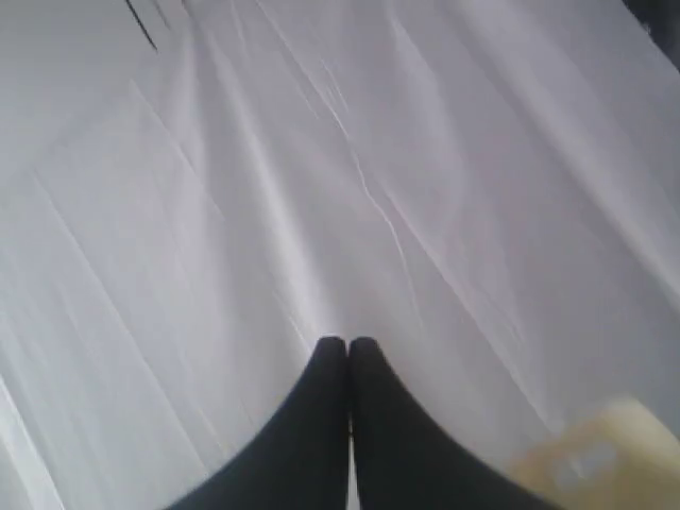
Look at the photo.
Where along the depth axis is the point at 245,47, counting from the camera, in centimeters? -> 45.3 centimeters
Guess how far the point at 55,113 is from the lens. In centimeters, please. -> 48.6 centimeters
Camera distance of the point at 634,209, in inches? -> 14.3 inches
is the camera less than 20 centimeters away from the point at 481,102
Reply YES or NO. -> NO
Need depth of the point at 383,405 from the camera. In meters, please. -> 0.086 meters
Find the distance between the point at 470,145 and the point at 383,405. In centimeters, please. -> 34.1 centimeters
